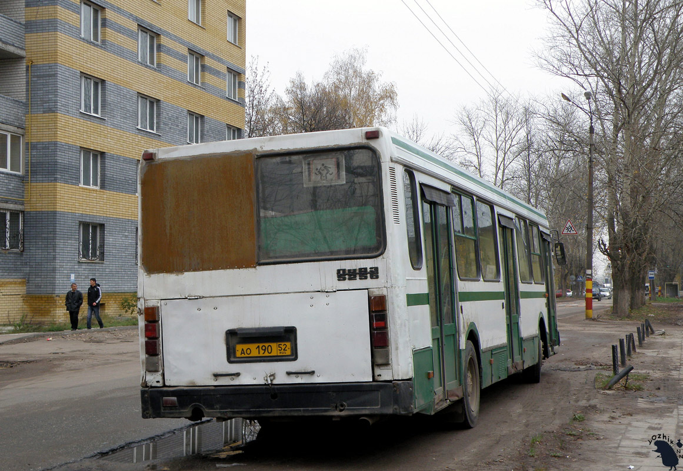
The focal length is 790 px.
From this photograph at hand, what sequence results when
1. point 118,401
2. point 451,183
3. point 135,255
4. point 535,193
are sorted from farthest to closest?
1. point 535,193
2. point 135,255
3. point 118,401
4. point 451,183

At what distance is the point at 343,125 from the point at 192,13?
13.4m

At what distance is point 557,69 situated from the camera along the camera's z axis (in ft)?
110

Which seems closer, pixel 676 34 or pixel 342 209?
pixel 342 209

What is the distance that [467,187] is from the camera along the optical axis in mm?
8828

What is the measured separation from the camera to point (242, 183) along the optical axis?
663 cm

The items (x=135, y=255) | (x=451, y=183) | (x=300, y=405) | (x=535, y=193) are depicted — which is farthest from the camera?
(x=535, y=193)

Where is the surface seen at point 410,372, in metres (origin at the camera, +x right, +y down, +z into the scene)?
(0.54, 1.08, 6.20)

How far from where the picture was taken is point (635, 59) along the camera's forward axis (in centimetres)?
3225

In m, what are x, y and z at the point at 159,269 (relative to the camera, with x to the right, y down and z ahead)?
(-1.57, 0.30, 6.76)

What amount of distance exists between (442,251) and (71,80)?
76.1 ft

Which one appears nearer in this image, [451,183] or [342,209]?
[342,209]

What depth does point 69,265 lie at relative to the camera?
27.4m

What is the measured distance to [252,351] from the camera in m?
6.46

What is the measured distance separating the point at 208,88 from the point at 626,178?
1853cm

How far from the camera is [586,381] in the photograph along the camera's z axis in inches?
493

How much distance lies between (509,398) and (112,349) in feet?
37.7

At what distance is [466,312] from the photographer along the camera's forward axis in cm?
820

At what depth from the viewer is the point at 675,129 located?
3136 cm

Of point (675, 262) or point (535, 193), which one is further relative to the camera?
point (675, 262)

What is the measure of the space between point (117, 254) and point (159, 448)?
76.0 feet

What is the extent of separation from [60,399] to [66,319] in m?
17.2

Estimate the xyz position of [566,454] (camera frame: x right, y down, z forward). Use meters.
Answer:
(1.99, 1.94, 6.97)
